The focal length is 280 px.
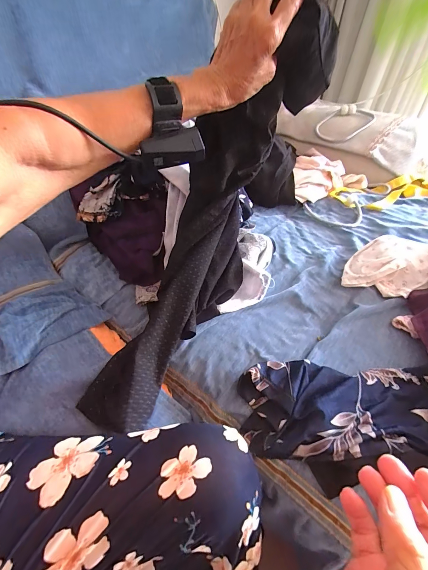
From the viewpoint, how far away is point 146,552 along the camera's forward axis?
0.254 metres

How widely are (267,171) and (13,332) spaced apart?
0.638 meters

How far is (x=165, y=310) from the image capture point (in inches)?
16.07

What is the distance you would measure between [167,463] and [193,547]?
7.4 cm

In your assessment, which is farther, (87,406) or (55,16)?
(55,16)

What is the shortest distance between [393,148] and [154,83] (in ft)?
2.525

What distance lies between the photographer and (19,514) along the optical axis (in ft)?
0.854

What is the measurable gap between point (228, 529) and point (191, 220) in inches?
14.77

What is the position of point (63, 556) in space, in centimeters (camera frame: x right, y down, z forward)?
(-13.2, 23.7, 25.0)

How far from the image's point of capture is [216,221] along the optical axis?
1.468 ft

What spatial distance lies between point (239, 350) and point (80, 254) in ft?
1.217

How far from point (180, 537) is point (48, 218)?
21.88 inches

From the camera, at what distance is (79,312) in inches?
18.59

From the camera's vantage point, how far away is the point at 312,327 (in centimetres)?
48.0

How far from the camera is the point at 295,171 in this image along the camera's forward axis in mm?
745

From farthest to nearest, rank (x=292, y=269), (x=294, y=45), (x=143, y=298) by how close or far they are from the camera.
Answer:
1. (x=292, y=269)
2. (x=143, y=298)
3. (x=294, y=45)

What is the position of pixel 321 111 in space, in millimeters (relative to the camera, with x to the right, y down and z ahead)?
(345, -560, 914)

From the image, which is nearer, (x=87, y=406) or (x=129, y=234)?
(x=87, y=406)

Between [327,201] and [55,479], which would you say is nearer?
[55,479]

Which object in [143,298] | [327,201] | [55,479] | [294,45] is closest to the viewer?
[55,479]

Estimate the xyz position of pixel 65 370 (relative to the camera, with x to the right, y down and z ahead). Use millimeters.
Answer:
(-206, 117, 391)

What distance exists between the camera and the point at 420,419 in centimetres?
36.2

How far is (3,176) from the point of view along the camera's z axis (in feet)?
0.749
